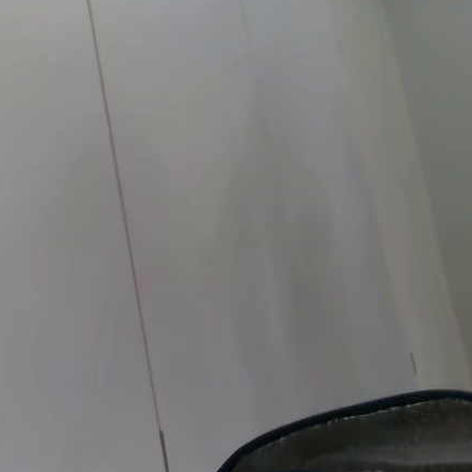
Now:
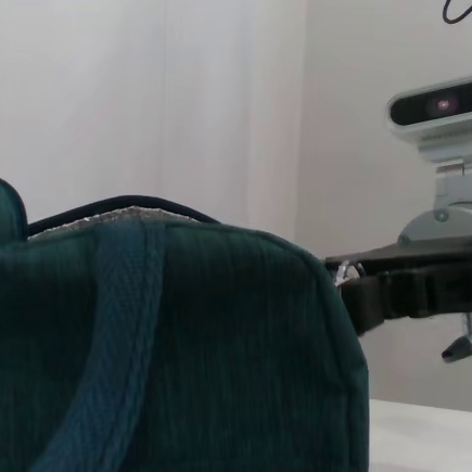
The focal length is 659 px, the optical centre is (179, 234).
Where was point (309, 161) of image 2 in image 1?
[452, 240]
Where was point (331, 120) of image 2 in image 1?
[464, 195]
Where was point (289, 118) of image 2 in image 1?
[418, 204]
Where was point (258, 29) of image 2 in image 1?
[363, 130]
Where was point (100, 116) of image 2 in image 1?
[233, 261]
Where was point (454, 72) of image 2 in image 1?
out of view
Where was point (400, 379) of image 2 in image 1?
out of view
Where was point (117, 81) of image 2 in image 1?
[242, 224]
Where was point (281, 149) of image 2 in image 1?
[419, 236]
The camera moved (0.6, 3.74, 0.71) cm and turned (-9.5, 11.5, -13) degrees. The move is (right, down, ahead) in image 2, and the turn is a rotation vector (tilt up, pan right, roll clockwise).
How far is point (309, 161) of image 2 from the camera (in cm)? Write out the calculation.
Match in image 1: (452, 240)
Lens distortion: small
Without the rotation = (452, 240) rotated by (9.5, -11.5, 13) degrees = (313, 177)
Disparity in y = 177 - 161 = 16 px
Pixels from centre = 177 - 234 = -57 px
Depth = (focal length * move down - pixels from centre * move ahead) / disparity = (659 * 3.74 - (-57) * 0.71) / 16 = (2464.66 - (-40.47)) / 16 = 2505.13 / 16 = 156.6 cm
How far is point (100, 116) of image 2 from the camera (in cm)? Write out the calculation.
Match in image 1: (233, 261)
Lens distortion: small
Without the rotation = (233, 261) rotated by (9.5, -11.5, 13) degrees = (106, 148)
Disparity in y = 148 - 116 = 32 px
Pixels from centre = 148 - 234 = -86 px
Depth = (focal length * move down - pixels from centre * move ahead) / disparity = (659 * 3.74 - (-86) * 0.71) / 32 = (2464.66 - (-61.06)) / 32 = 2525.72 / 32 = 78.9 cm
